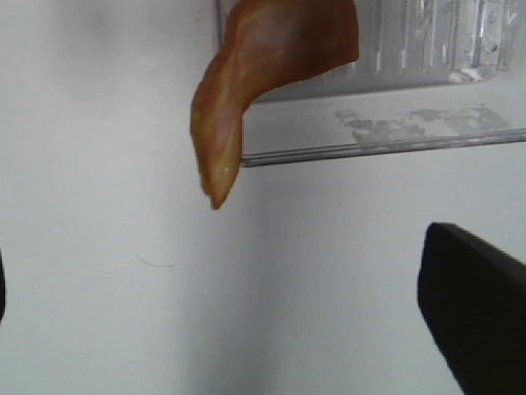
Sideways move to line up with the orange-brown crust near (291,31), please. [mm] 36 mm to the right
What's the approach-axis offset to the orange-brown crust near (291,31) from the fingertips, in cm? About 11.8 cm
